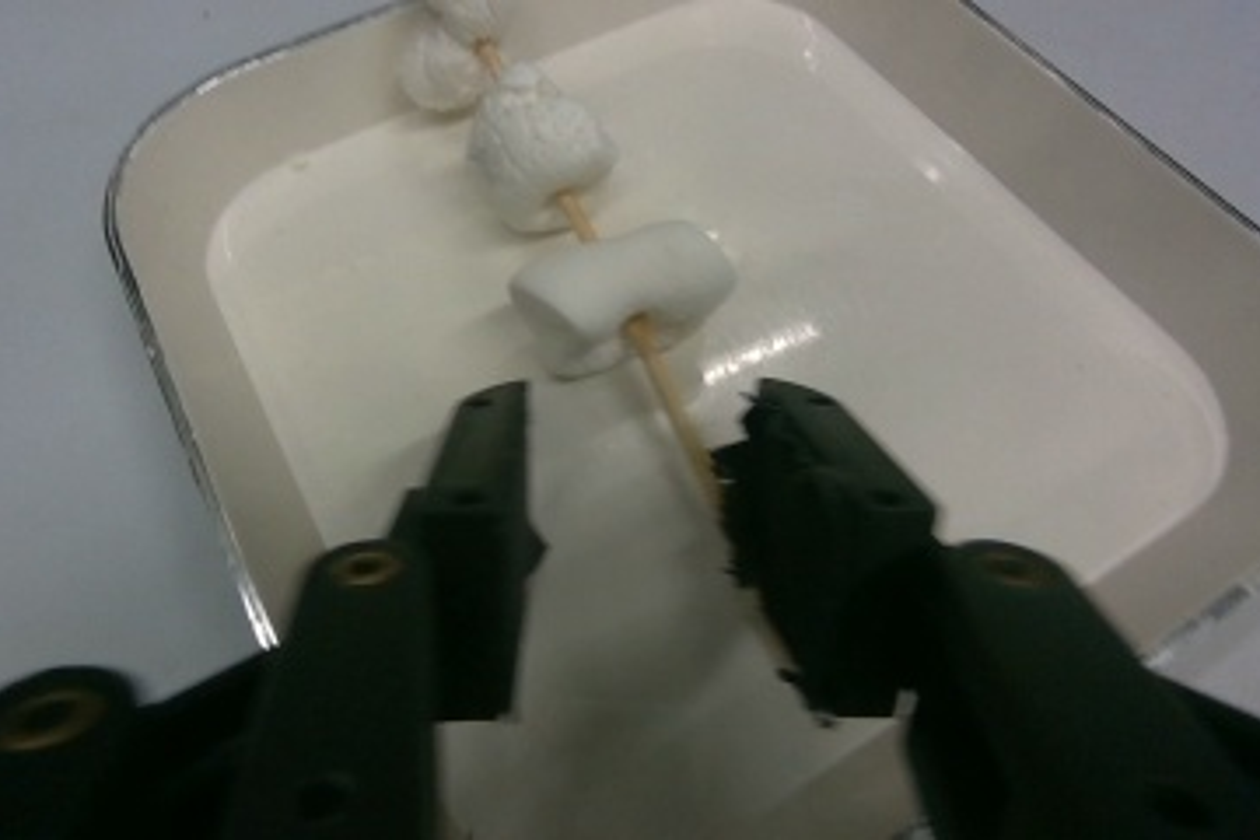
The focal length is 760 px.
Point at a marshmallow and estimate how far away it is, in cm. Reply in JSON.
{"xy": [656, 271], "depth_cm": 10.8}
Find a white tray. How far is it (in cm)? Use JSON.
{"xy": [1006, 285], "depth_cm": 13.0}
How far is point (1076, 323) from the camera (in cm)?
12.6
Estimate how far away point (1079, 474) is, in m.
0.11
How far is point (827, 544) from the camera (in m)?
0.07
